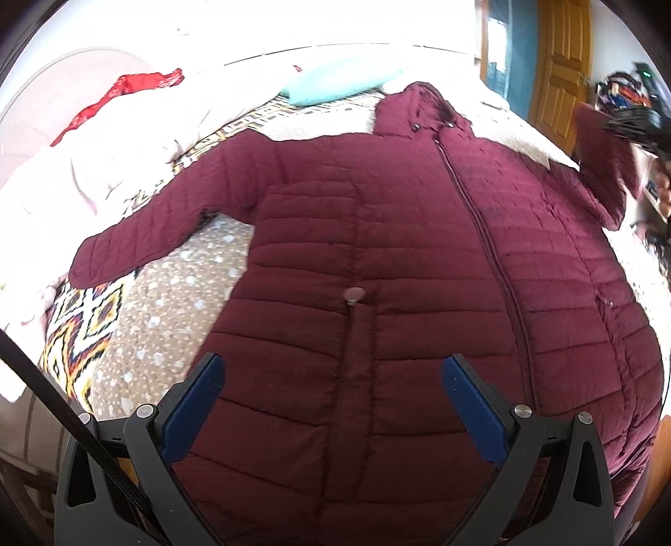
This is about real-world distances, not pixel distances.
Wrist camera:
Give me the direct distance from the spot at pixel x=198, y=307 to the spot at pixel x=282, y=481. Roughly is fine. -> 0.18 meters
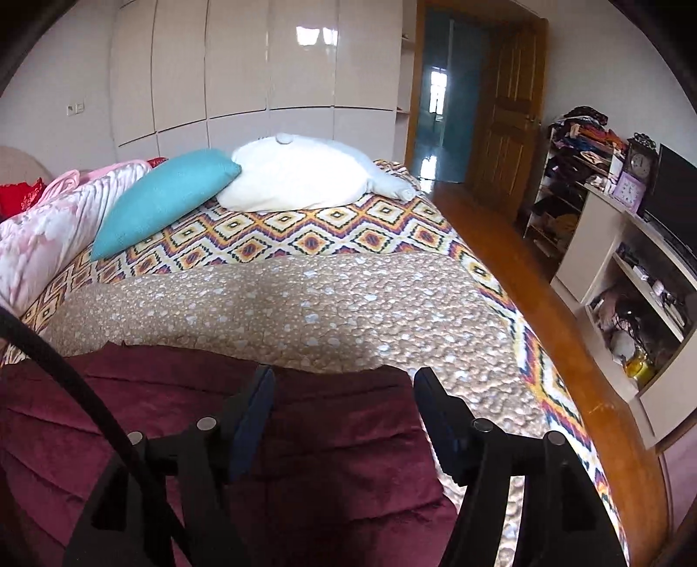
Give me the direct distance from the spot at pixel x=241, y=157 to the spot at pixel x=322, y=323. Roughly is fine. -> 0.47 meters
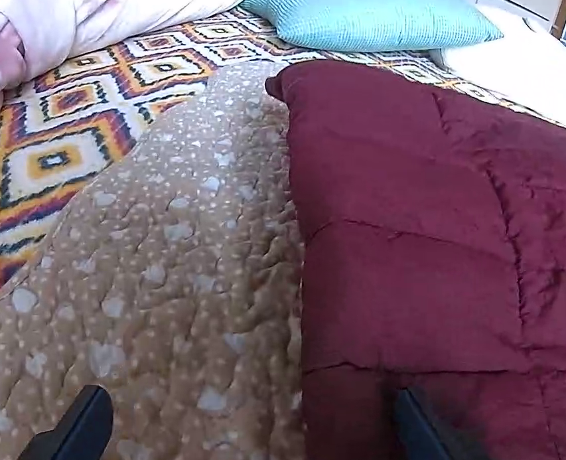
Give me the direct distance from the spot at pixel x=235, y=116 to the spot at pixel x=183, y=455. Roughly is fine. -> 0.31 meters
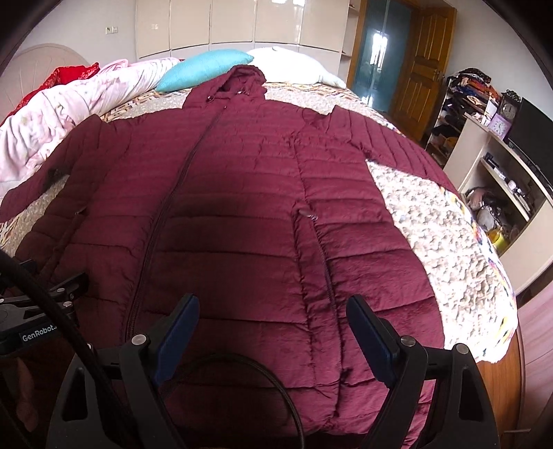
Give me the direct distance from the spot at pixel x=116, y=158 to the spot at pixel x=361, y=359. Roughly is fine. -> 0.41 meters
